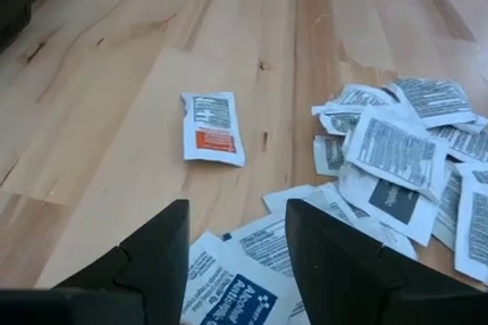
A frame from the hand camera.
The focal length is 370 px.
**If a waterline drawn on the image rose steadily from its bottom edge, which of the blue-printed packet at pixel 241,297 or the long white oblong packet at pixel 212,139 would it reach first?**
the blue-printed packet

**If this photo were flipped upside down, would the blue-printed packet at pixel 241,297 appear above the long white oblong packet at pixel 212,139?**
yes

